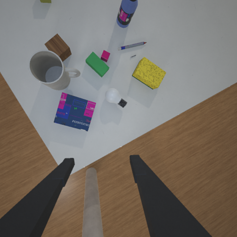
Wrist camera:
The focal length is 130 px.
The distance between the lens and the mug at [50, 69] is 40.5 cm.
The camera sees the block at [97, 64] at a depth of 41.6 cm.
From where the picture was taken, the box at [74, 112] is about 40.3 cm away.
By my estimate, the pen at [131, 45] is 45.2 cm from the camera.
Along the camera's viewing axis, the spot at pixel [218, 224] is 143.4 cm out.
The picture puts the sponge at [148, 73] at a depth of 44.4 cm.
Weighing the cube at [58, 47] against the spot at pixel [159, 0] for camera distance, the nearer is the cube at [58, 47].
